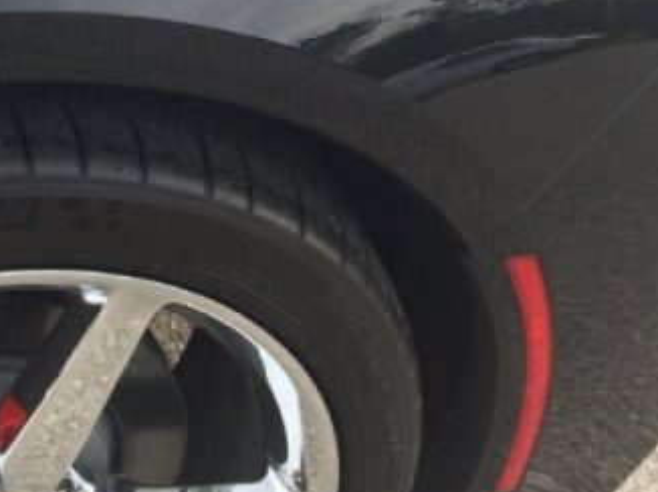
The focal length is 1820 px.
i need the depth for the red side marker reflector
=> approximately 121.0 cm
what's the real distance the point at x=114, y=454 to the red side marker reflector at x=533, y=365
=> approximately 29.5 cm
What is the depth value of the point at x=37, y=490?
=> approximately 116.0 cm
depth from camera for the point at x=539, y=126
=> approximately 112.3 cm
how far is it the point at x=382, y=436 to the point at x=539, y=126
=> approximately 22.1 cm
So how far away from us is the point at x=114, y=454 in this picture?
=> approximately 126.2 cm
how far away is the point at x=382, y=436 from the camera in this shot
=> approximately 115.6 cm
